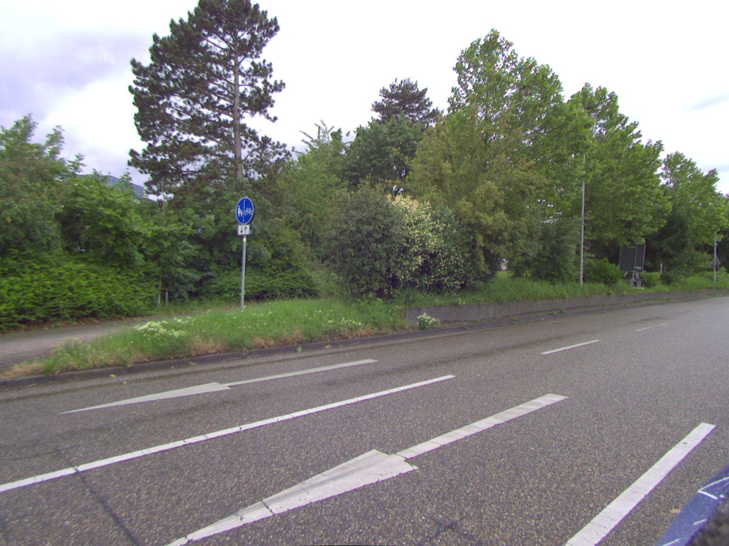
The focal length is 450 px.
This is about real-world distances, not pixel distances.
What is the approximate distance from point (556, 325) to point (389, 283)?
5.20 meters

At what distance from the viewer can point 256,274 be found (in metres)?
19.0

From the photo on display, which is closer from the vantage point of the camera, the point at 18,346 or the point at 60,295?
the point at 18,346

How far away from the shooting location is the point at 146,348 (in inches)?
287

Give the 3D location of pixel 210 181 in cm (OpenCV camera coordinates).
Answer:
(-657, -375, 1904)

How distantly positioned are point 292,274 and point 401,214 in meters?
8.83

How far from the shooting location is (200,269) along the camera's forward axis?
62.4ft

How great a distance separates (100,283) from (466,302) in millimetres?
10708

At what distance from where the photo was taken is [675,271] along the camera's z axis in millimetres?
36013

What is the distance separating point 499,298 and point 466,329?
137 inches

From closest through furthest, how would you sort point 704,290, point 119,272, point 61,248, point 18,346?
point 18,346, point 61,248, point 119,272, point 704,290

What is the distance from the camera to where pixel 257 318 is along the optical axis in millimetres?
9325

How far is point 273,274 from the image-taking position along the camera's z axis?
19834 mm

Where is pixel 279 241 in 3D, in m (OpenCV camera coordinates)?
(-3.70, -1.32, 19.55)

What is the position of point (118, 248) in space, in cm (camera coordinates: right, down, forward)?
(-705, -69, 1269)

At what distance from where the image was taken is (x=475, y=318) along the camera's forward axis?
14227mm

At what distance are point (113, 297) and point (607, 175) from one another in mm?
22448

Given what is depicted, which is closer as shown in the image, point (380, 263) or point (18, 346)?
point (18, 346)

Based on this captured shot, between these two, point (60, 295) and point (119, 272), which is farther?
point (119, 272)

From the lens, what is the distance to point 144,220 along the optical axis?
50.6 ft

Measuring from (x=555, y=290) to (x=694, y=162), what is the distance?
29.4 metres

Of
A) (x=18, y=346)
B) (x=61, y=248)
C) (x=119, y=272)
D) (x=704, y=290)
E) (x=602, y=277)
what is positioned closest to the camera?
(x=18, y=346)

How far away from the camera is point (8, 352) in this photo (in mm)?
7695
